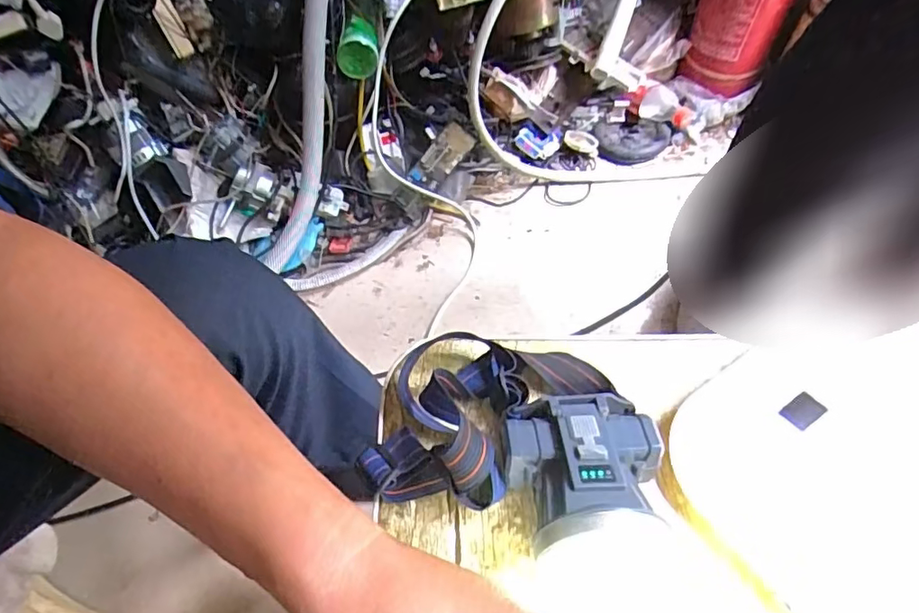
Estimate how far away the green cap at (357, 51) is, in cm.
90.7
